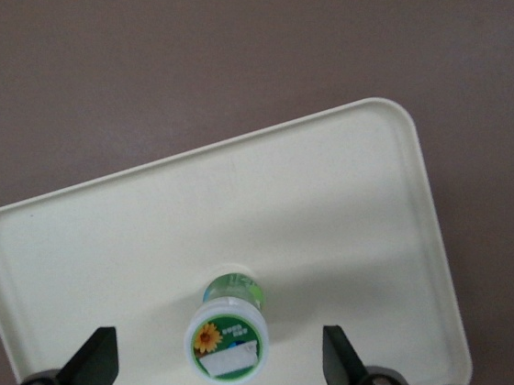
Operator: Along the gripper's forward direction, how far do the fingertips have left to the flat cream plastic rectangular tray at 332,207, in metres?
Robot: 0.15m
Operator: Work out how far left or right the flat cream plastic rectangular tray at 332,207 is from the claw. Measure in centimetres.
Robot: 8cm to the right
